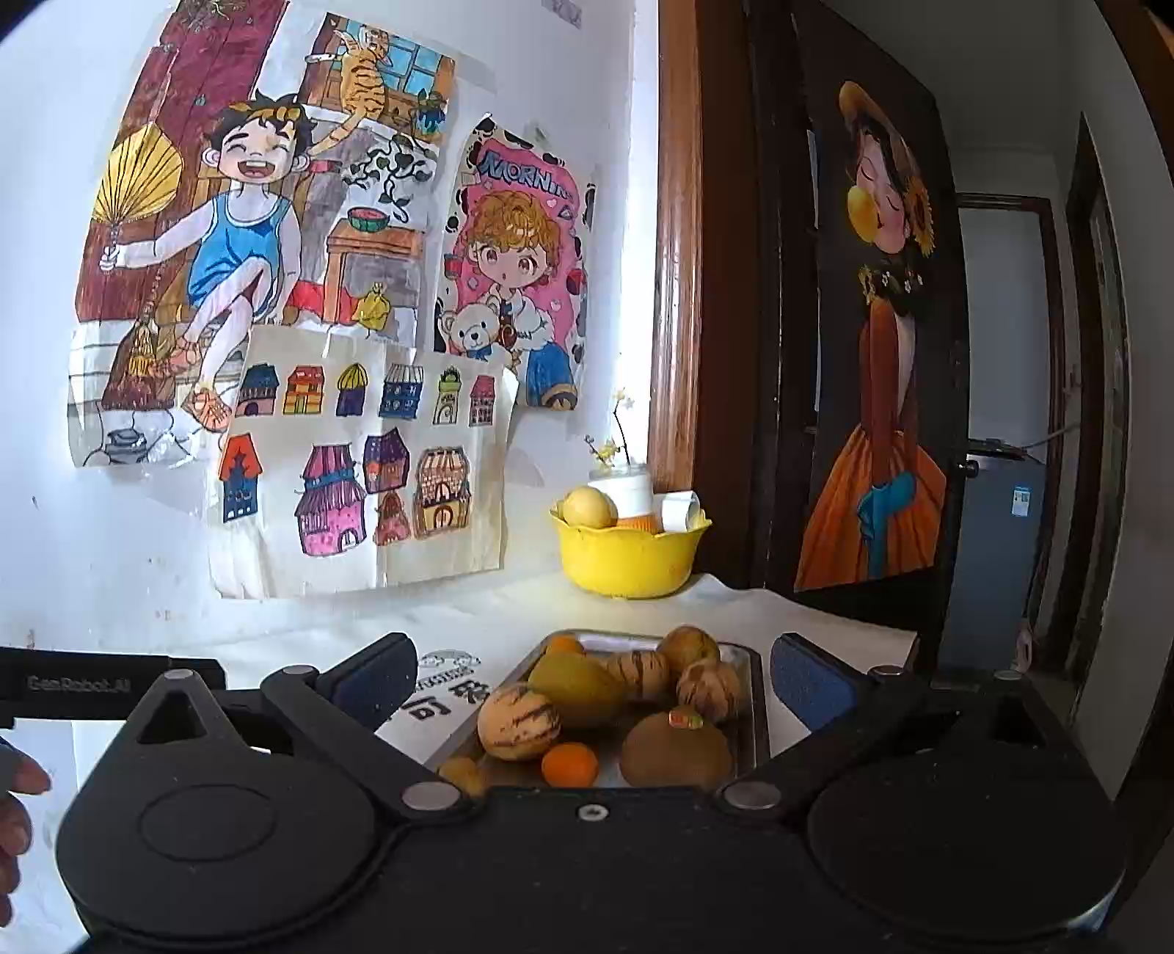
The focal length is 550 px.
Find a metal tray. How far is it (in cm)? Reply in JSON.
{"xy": [756, 704], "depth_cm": 37.5}
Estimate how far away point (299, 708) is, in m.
0.067
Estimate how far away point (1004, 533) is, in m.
1.566
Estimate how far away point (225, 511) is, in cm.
40.6
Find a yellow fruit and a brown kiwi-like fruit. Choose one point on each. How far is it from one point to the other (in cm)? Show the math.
Yellow fruit: pixel (587, 505), depth ~ 63.5 cm
Brown kiwi-like fruit: pixel (676, 748), depth ~ 27.7 cm
Difference across the image ~ 14.2 cm
Depth difference = 63.5 - 27.7 = 35.8 cm
Straight-line distance = sqrt(difference across the image**2 + depth difference**2) = sqrt(14.2**2 + 35.8**2) = 38.5 cm
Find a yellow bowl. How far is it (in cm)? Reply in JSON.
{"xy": [624, 561], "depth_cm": 64.9}
